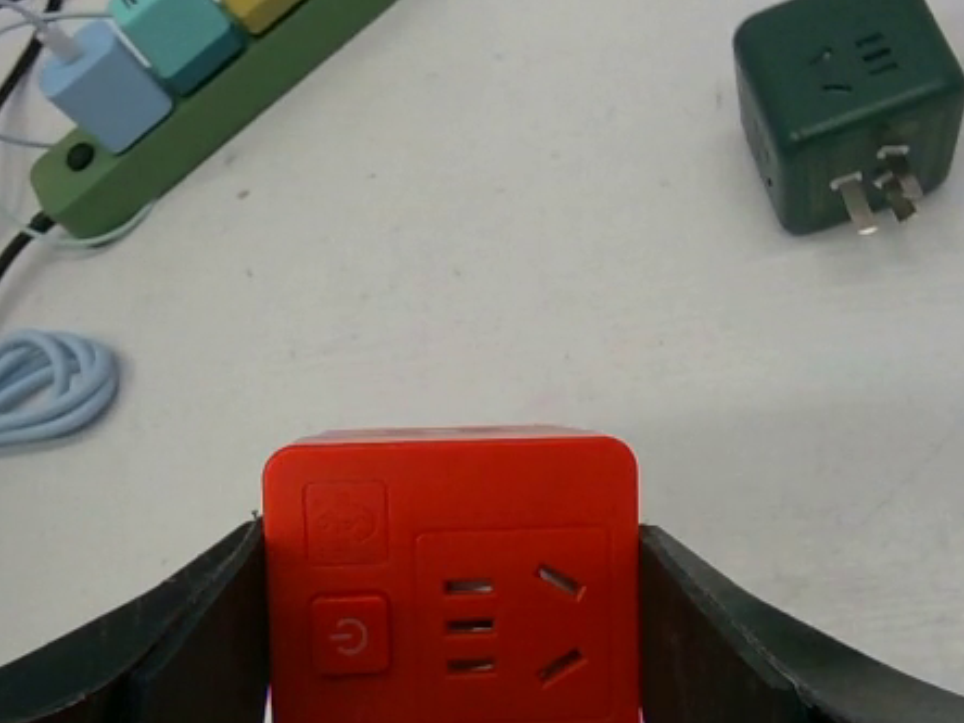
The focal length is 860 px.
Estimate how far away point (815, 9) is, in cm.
26.9
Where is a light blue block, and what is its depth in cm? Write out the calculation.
Position in the image: (103, 92)
Opposite edges: (71, 116), (137, 61)
Size in the image = sqrt((137 - 71)^2 + (116 - 61)^2) = 86 px
Real size: about 4.0 cm
Distance from the camera = focal length * real size / size in the image = 860 * 4.0 / 86 = 40.0 cm
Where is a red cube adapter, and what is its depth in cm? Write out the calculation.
Position in the image: (454, 624)
Opposite edges: (271, 625), (636, 610)
Size in the image = sqrt((636 - 271)^2 + (625 - 610)^2) = 365 px
Real size: about 5.6 cm
Distance from the camera = focal length * real size / size in the image = 860 * 5.6 / 365 = 13.2 cm
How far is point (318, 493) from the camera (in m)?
0.131
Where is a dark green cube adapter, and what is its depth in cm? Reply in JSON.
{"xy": [850, 77], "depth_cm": 25.8}
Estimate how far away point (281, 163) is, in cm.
41.5
